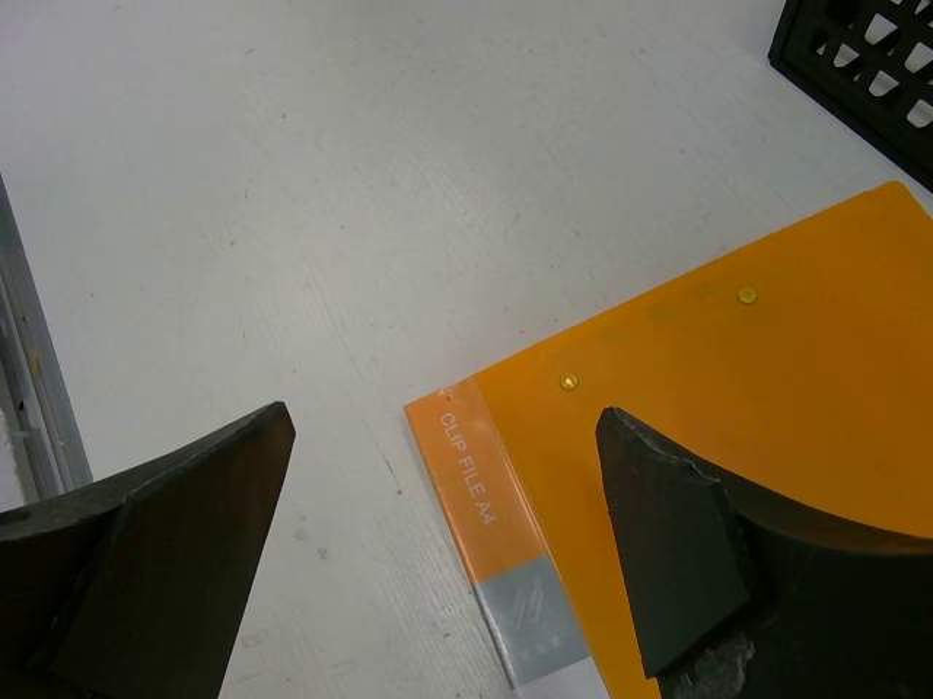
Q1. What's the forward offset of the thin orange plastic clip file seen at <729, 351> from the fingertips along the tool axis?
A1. Moving straight along its axis, the tool tip reaches the level of the thin orange plastic clip file seen at <729, 351> after 7.7 centimetres.

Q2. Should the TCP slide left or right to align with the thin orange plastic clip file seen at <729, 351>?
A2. Relative to the end effector, the thin orange plastic clip file seen at <729, 351> falls on the right.

